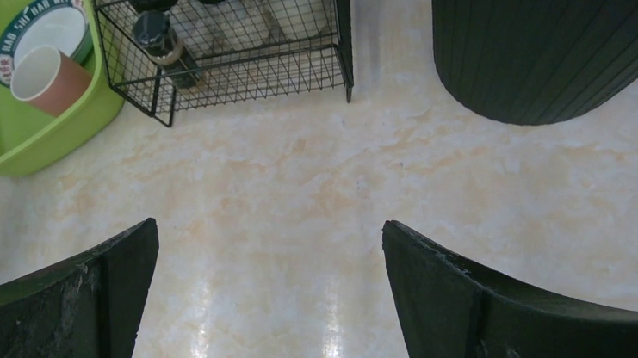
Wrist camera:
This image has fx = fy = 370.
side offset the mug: Left by 279 mm
